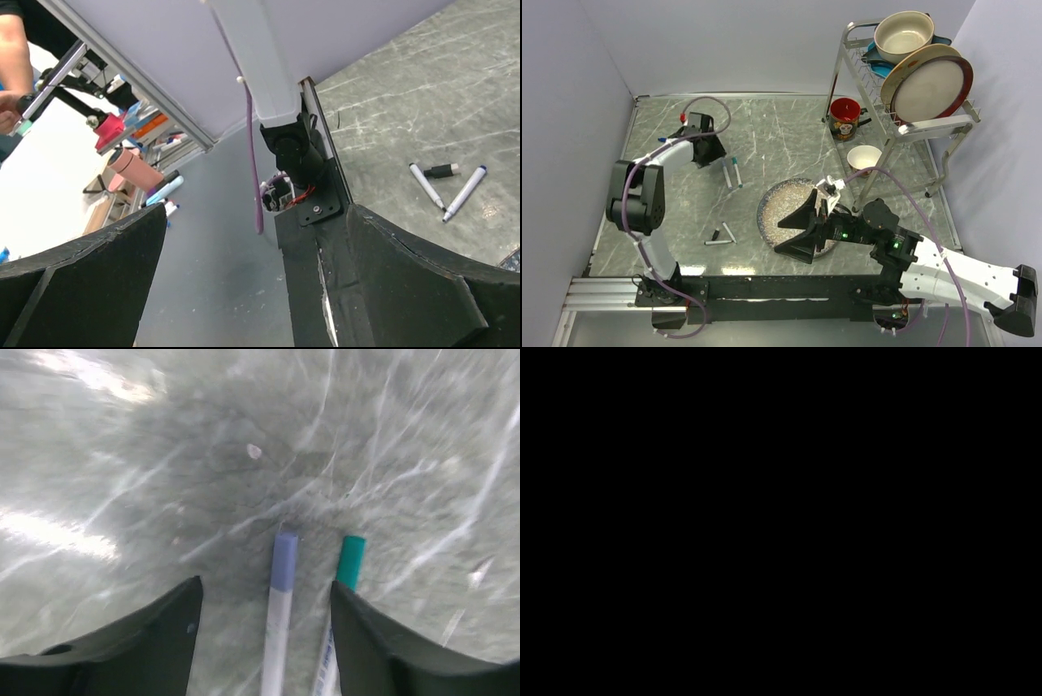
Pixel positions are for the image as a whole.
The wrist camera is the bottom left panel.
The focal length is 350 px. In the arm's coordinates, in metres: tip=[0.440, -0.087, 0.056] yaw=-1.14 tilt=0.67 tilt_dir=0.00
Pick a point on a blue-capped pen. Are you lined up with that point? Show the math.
Blue-capped pen: pixel (279, 629)
Spot straight below the gripper: (245, 558)
Offset right in the picture ≈ 0.019 m
Offset up in the picture ≈ -0.045 m
Picture right, in the arm's axes = (cos(yaw), sin(yaw)) = (cos(-1.14), sin(-1.14)) = (0.418, -0.909)
Picture up, in the arm's axes = (-sin(yaw), cos(yaw)) = (0.909, 0.418)
Move = offset right × picture right + offset up × picture up = 0.019 × (0.418, -0.909) + (-0.045) × (0.909, 0.418) = (-0.033, -0.036) m
Target = tip + move = (0.440, -0.087) + (-0.033, -0.036) = (0.407, -0.123) m
Distance to move = √((-0.033)² + (-0.036)²) = 0.049 m
Lined up (within 0.02 m)? 0.049 ≥ 0.02, so no
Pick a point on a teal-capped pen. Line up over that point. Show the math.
Teal-capped pen: pixel (325, 677)
Spot straight below the gripper: (245, 558)
Offset right in the picture ≈ 0.050 m
Offset up in the picture ≈ -0.085 m
Picture right, in the arm's axes = (cos(yaw), sin(yaw)) = (cos(-1.14), sin(-1.14)) = (0.418, -0.909)
Picture up, in the arm's axes = (-sin(yaw), cos(yaw)) = (0.909, 0.418)
Move = offset right × picture right + offset up × picture up = 0.050 × (0.418, -0.909) + (-0.085) × (0.909, 0.418) = (-0.056, -0.081) m
Target = tip + move = (0.440, -0.087) + (-0.056, -0.081) = (0.384, -0.168) m
Distance to move = √((-0.056)² + (-0.081)²) = 0.098 m
Lined up already (within 0.02 m)? 0.098 ≥ 0.02, so no
